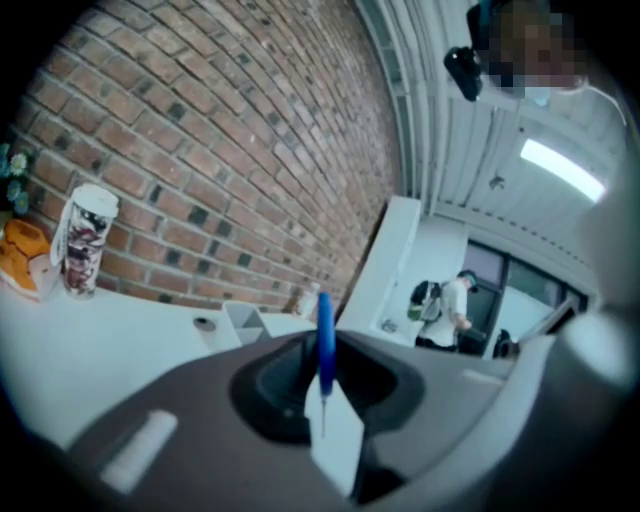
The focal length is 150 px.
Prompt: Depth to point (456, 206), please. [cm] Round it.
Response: 193 cm

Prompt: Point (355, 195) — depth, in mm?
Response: 847 mm

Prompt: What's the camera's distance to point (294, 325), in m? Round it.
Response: 0.56 m

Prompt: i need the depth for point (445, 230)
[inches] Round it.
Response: 79 in

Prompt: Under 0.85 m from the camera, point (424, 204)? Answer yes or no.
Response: no

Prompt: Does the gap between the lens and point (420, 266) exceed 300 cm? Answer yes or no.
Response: no

